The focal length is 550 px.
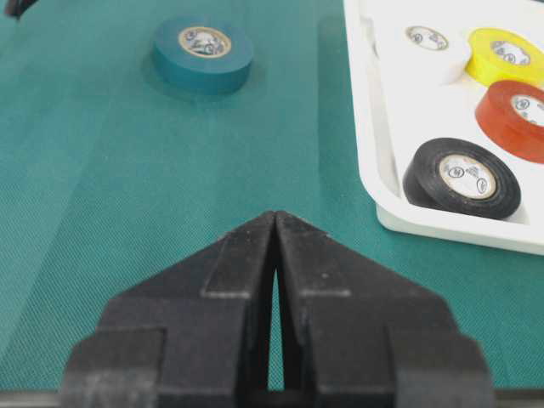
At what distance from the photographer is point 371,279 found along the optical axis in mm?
102

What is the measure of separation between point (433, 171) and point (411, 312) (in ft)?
0.901

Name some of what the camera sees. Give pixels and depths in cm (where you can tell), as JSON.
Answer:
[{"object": "white case", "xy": [383, 183]}, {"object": "teal roll", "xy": [202, 50], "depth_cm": 38.1}]

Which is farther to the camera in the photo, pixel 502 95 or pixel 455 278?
pixel 502 95

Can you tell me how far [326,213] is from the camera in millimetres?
333

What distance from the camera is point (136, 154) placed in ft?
1.091

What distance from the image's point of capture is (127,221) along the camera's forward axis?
0.976 ft

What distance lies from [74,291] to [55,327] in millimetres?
21

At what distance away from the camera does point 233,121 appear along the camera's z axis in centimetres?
37.1

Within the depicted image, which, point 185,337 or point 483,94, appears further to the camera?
point 483,94

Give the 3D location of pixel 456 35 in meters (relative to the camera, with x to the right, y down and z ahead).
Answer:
(0.162, -0.152, 0.476)

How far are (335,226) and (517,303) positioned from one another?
0.113m

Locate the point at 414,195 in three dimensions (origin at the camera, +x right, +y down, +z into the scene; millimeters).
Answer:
(92, -10, 346)

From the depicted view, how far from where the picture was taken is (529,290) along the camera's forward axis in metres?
0.325

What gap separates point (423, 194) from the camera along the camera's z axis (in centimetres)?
33.6

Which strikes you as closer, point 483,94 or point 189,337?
point 189,337

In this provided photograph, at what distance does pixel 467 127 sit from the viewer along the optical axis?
1.406 feet

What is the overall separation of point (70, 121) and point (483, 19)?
405 mm
